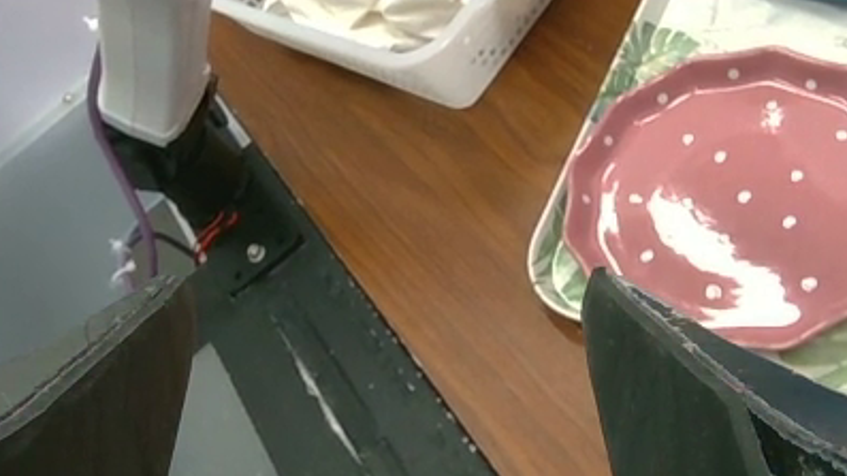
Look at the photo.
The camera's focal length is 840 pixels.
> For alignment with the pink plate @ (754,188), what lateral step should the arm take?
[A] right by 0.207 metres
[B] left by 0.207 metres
[A]
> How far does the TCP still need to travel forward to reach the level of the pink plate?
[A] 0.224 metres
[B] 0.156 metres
[A]
